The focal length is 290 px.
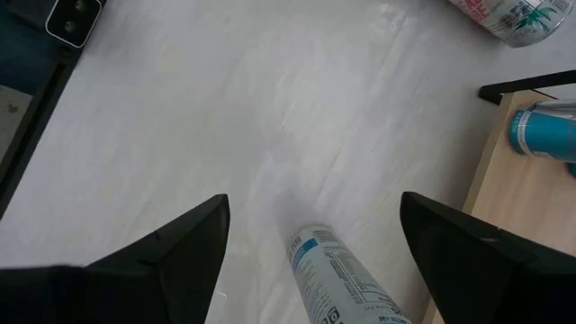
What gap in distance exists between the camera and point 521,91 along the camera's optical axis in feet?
0.890

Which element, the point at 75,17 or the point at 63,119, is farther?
the point at 63,119

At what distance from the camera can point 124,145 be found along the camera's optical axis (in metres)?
0.269

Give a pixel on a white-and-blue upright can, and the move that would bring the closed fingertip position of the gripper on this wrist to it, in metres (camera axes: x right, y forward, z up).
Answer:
(346, 279), offset (0.033, 0.098, -0.065)

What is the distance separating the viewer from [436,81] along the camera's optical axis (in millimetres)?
306

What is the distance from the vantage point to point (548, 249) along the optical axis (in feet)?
0.211

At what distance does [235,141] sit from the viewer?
0.284 metres

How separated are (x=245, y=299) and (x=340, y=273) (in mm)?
138

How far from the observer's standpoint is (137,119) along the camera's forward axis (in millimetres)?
268

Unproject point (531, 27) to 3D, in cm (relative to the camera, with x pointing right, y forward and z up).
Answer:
(22.3, 26.3, 12.1)

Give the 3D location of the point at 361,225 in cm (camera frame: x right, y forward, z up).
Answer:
(8.1, 31.5, -6.9)

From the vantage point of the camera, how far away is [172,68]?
0.267 meters

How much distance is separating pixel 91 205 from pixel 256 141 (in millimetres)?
166

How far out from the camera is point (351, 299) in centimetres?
18.4

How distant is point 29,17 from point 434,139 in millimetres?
362

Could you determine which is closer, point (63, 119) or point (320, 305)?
point (320, 305)

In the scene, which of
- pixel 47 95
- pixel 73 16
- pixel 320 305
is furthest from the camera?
pixel 47 95

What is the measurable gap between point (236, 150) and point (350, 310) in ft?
0.565
